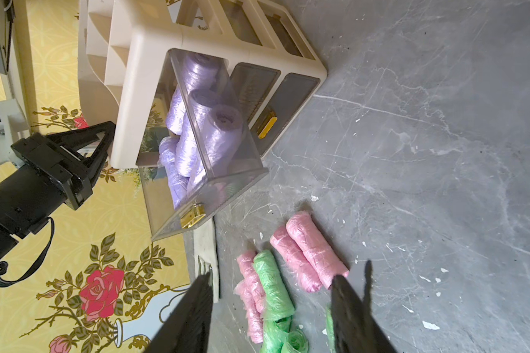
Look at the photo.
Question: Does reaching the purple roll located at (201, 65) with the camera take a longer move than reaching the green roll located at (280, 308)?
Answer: No

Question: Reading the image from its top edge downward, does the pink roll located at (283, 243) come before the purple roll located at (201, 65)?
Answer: No

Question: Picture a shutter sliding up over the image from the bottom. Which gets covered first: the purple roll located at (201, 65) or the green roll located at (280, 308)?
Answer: The green roll

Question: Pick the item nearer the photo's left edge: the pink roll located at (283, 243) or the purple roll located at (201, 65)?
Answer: The purple roll

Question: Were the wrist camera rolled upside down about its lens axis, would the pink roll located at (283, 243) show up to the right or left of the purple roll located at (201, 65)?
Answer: Left

